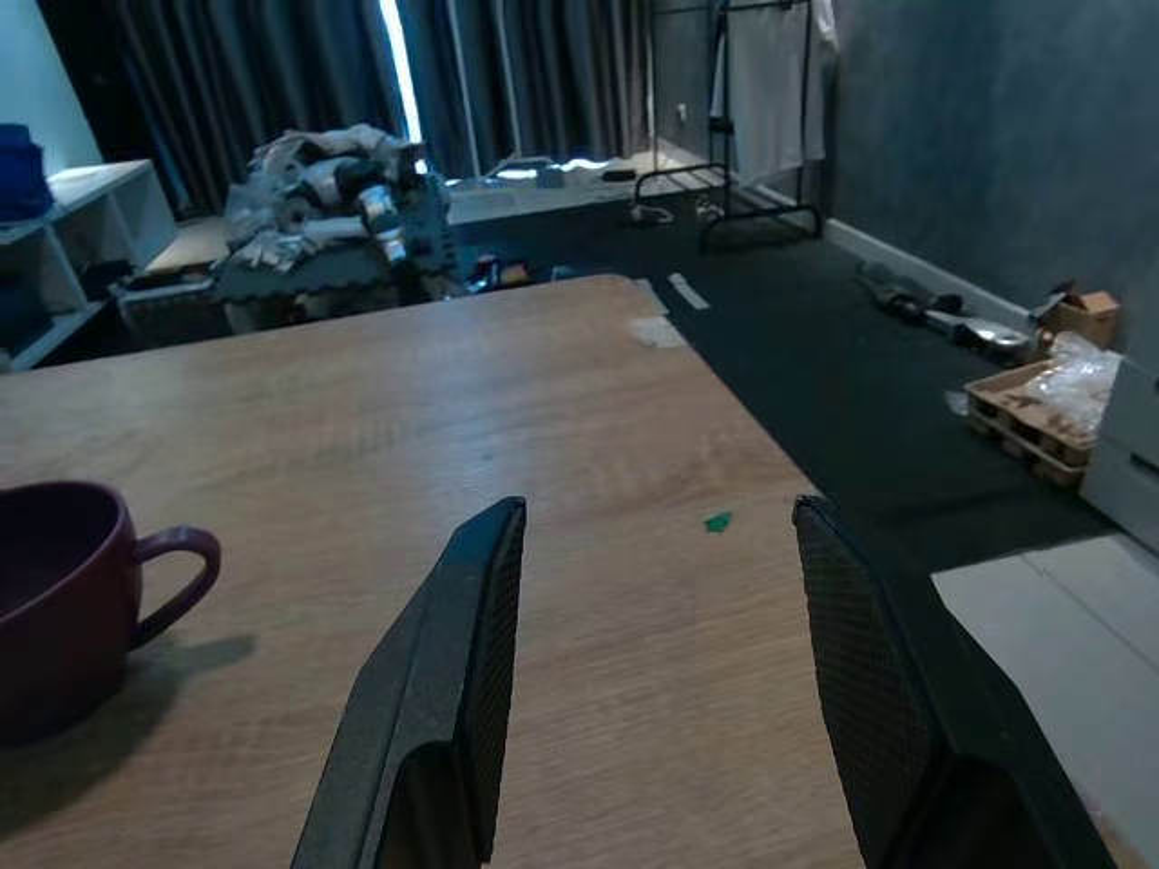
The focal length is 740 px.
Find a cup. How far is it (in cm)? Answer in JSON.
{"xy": [64, 598], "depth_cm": 23.2}
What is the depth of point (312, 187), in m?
1.876
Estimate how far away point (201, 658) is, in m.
0.283
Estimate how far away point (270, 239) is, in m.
1.731
